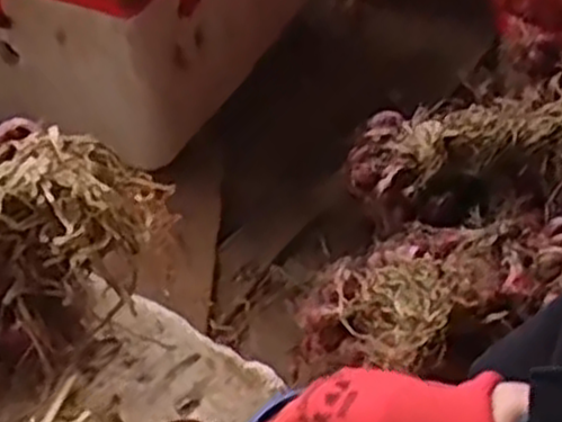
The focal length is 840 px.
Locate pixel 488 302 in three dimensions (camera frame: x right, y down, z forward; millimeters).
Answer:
(227, 100, 900)

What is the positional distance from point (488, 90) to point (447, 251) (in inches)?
18.68

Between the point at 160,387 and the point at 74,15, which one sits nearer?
the point at 160,387

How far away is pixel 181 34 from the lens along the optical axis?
1115 millimetres

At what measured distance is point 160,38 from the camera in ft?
3.44

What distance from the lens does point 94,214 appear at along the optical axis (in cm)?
53.4

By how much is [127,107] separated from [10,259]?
1.765ft

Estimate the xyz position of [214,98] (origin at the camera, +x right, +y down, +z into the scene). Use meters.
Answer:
(-0.100, -0.171, 1.284)

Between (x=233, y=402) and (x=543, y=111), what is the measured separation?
672 millimetres

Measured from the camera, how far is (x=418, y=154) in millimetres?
1106

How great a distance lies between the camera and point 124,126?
3.608 ft

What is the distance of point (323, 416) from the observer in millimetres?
429

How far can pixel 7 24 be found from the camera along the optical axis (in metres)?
1.08

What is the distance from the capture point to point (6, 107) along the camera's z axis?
1.19 m

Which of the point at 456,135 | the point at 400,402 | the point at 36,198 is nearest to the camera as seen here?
the point at 400,402

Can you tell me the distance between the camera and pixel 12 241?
55.9 centimetres

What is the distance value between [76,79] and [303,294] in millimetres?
398

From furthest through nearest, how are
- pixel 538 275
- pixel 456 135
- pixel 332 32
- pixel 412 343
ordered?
pixel 332 32 > pixel 456 135 > pixel 538 275 > pixel 412 343

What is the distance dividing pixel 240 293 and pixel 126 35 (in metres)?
0.34

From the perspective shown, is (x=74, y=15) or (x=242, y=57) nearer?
(x=74, y=15)

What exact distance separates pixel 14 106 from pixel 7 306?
678 millimetres

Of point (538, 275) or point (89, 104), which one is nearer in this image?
point (538, 275)

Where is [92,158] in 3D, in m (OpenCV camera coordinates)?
(-0.127, -0.036, 0.580)
